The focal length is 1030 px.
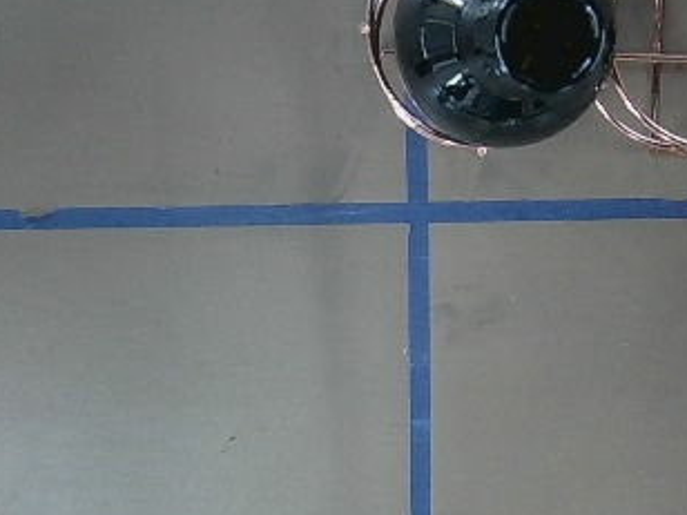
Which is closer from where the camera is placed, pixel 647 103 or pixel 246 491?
pixel 647 103

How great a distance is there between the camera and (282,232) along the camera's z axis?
497mm

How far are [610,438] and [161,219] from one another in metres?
0.241

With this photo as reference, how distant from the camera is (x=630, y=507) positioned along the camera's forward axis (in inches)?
19.57

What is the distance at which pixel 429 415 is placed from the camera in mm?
500

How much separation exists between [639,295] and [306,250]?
0.161 meters

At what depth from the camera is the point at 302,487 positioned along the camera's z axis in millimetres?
509

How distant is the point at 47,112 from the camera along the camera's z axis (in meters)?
0.500

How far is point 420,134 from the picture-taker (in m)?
0.486

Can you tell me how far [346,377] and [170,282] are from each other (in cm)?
9.6

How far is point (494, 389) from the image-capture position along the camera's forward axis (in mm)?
496

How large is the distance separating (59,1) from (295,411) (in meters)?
0.221

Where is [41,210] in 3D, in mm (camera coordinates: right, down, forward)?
(-143, -22, 505)

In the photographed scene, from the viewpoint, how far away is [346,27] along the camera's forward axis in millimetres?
485

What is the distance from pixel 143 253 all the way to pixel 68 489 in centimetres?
12.5

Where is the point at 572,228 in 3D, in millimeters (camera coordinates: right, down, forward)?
(109, -14, 486)

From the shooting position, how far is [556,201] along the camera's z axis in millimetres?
485

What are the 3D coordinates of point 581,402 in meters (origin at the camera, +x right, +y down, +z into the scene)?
(0.116, 0.071, 0.494)

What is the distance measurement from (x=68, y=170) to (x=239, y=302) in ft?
0.332
